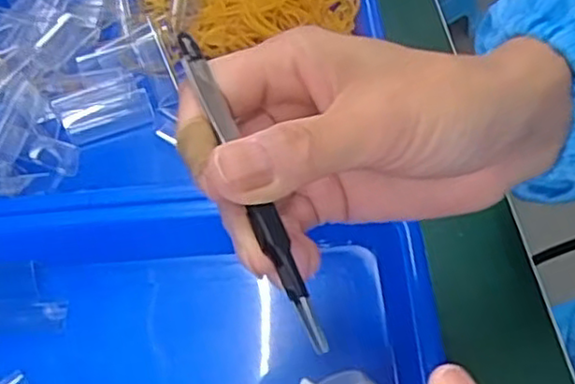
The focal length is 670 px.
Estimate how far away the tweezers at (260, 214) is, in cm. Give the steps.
Edges: (177, 34), (325, 352)
True size parallel to the image plane ≈ 11.0 cm
Size in the image = sqrt((325 - 177)^2 + (352 - 34)^2) = 351 px
Depth = focal length * true size / size in the image = 670 * 11.0 / 351 = 21.0 cm
